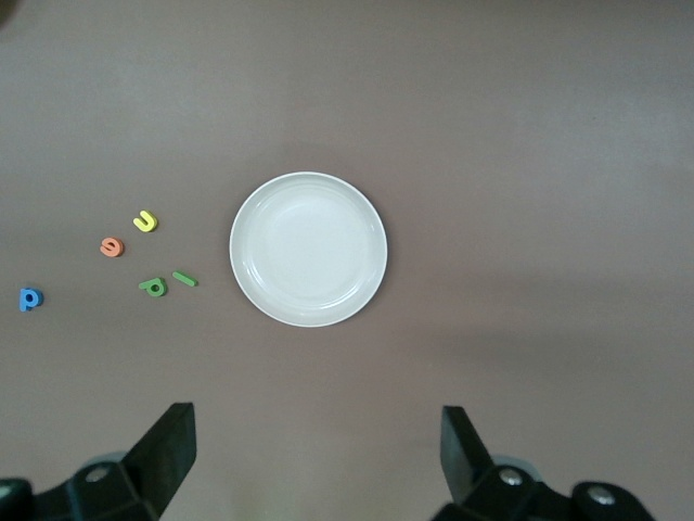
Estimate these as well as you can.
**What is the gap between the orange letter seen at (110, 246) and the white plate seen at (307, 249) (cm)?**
14.9

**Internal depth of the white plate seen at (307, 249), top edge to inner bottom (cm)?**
2.1

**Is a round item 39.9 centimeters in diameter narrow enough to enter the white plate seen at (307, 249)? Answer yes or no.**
No.

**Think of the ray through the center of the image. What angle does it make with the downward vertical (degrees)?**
12

